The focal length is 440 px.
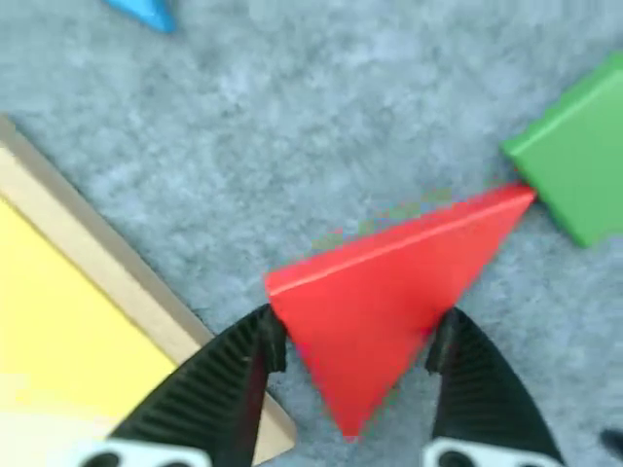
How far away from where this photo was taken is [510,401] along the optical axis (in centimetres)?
8.4

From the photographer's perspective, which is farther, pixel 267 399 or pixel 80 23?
pixel 267 399

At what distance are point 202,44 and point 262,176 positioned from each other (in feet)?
0.101

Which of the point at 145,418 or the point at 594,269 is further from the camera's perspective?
the point at 594,269

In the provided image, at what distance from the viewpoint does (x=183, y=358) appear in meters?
0.118

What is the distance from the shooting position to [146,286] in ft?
0.360

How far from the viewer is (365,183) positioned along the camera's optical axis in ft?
0.347

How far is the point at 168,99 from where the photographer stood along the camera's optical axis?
0.320 feet

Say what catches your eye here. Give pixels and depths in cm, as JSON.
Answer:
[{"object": "flat red wooden triangle", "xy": [384, 293], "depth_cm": 10.5}]

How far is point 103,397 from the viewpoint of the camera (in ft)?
0.406

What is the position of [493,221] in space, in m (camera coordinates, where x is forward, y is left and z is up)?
(0.098, -0.038, 0.003)

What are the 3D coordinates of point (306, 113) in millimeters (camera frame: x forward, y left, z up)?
(99, 4, 27)

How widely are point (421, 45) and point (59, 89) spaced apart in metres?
0.079

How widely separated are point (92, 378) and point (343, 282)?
76 mm

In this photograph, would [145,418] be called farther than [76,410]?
No

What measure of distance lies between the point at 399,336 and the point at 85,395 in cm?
8.9

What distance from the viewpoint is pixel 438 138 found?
10.1 cm

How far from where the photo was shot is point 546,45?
92mm
